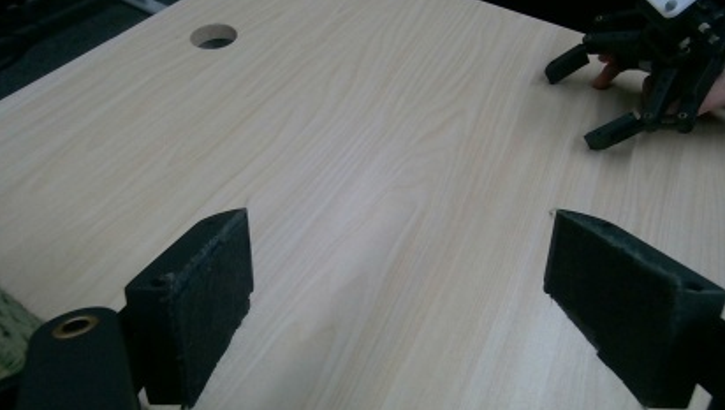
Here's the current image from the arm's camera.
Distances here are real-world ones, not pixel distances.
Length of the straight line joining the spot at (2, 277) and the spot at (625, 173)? roughly 481 mm
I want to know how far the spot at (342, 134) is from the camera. roughly 340 mm
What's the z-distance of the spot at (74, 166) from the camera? roughly 306 mm
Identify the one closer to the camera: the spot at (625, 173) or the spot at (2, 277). the spot at (2, 277)
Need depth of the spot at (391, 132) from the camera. roughly 345 mm
